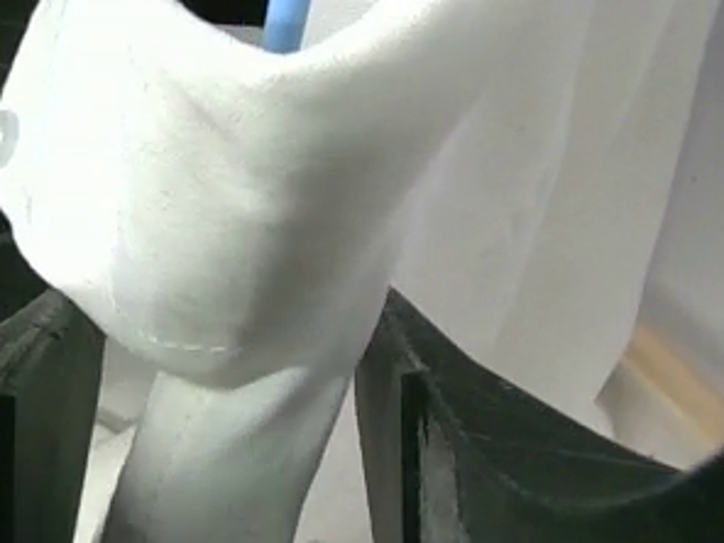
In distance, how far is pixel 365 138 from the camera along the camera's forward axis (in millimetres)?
110

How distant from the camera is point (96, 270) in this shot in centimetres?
12.4

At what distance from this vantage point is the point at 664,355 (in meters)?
0.488

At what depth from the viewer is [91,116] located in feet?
0.401

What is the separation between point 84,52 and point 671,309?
435 mm

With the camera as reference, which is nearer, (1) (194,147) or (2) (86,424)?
(1) (194,147)

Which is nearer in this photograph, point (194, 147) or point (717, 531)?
point (717, 531)

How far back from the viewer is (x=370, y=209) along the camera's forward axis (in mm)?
119

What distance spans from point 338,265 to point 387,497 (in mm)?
30

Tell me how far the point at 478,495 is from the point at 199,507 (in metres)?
0.064

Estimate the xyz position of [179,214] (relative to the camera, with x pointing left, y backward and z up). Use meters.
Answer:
(0.022, -0.115, 0.007)

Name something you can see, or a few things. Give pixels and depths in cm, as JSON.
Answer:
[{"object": "white shirt", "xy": [196, 240], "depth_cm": 11.6}]

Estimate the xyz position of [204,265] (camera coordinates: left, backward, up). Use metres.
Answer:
(0.020, -0.117, 0.001)

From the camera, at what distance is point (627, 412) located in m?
0.506

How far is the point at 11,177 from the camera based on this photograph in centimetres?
13.8

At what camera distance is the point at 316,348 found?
0.427 ft

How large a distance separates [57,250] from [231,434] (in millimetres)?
34

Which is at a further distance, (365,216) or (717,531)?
(365,216)
